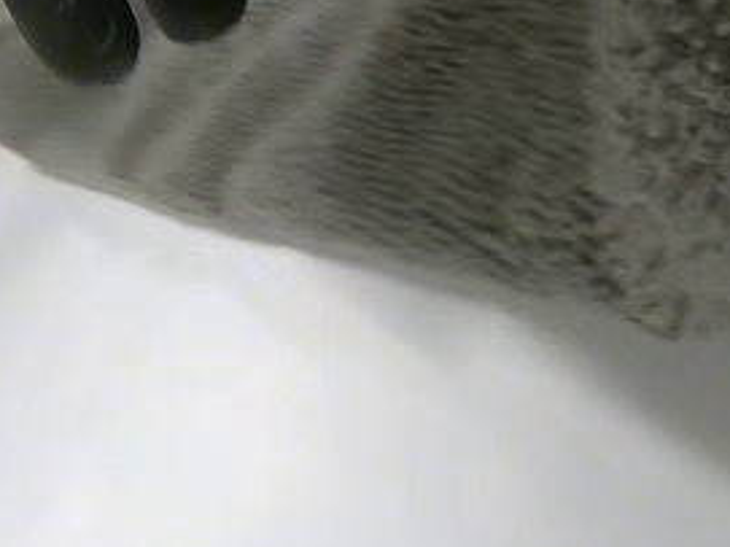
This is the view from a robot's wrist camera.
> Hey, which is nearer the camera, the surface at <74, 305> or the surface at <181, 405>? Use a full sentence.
Of the two, the surface at <74, 305> and the surface at <181, 405>, the one nearest the camera is the surface at <181, 405>.
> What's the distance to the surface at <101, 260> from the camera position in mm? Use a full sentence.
The surface at <101, 260> lies at roughly 341mm from the camera.
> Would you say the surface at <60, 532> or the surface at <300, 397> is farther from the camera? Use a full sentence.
Between the surface at <60, 532> and the surface at <300, 397>, the more distant from the lens is the surface at <60, 532>.
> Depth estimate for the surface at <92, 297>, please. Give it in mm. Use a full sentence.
The camera sees the surface at <92, 297> at a depth of 333mm.
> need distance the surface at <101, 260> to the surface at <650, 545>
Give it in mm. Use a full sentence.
Measured in 3D, the distance from the surface at <101, 260> to the surface at <650, 545> is 231mm.
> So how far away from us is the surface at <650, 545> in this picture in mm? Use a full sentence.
In this image, the depth of the surface at <650, 545> is roughly 150mm.
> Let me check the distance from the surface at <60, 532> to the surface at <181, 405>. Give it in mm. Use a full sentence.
Measured point to point, the surface at <60, 532> and the surface at <181, 405> are 56mm apart.
